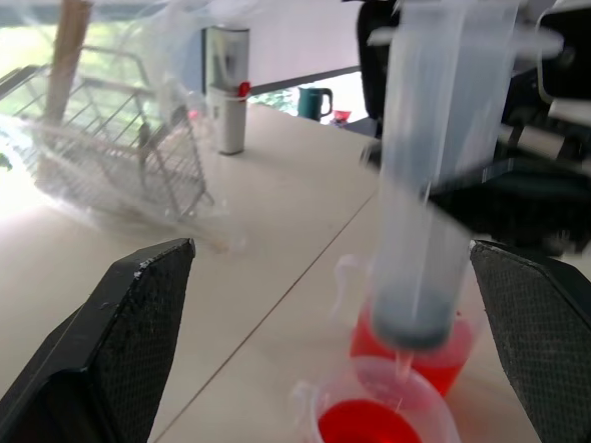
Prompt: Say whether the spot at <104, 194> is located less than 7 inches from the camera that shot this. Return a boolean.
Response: False

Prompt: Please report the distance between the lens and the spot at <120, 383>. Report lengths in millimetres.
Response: 62

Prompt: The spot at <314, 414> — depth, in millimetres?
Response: 230

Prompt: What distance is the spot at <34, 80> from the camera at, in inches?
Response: 14.3

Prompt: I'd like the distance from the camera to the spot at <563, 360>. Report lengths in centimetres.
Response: 6.7

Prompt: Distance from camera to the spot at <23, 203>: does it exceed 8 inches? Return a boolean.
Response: True

